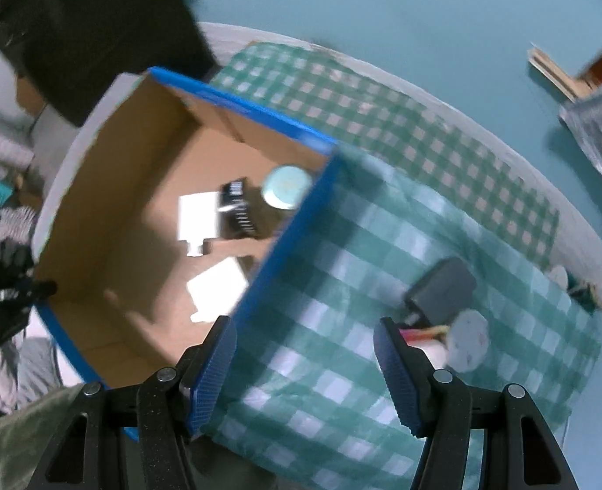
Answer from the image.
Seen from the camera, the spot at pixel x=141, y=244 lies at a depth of 300 mm.
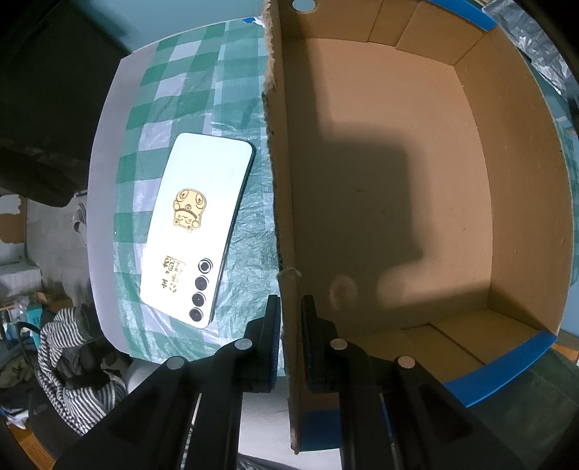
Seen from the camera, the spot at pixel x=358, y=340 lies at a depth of 163 mm.
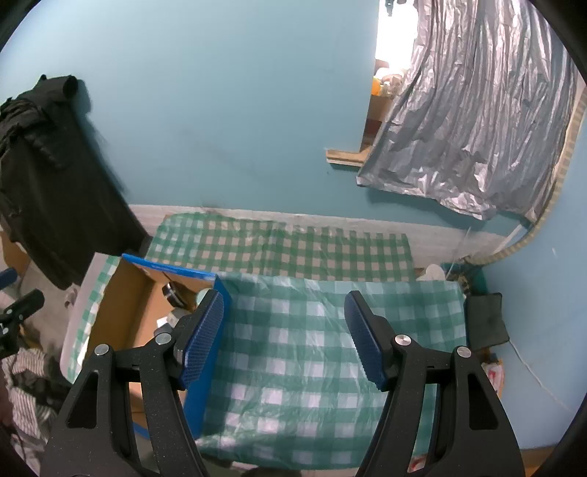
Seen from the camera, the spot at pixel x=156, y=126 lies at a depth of 628 mm.
